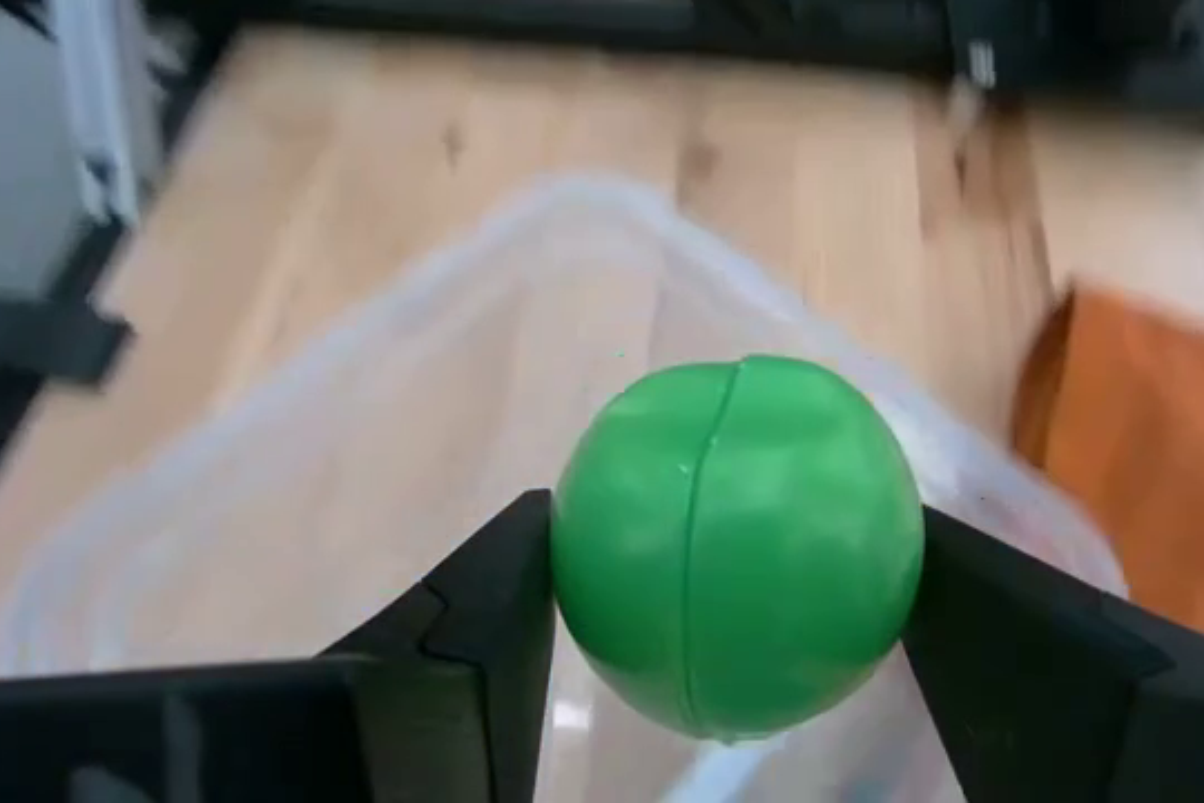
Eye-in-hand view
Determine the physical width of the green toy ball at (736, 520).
roughly 4.4 centimeters
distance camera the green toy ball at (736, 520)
roughly 7.7 centimeters
